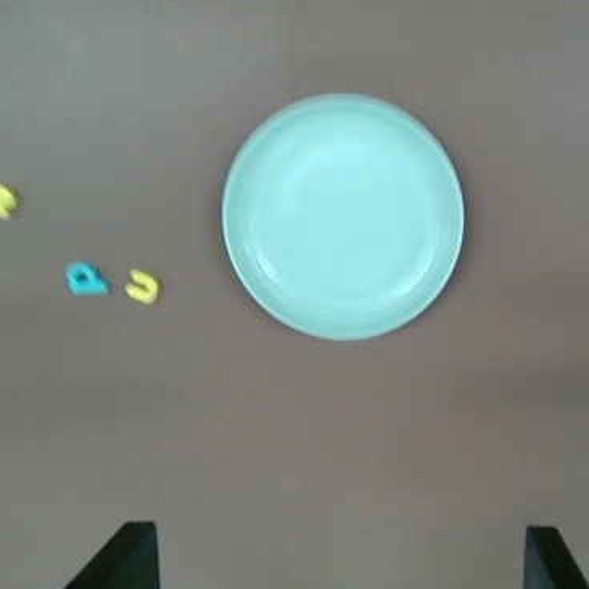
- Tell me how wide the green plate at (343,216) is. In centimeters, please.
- ~19.9 cm.
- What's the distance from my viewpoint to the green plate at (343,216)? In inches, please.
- ~20.9 in.
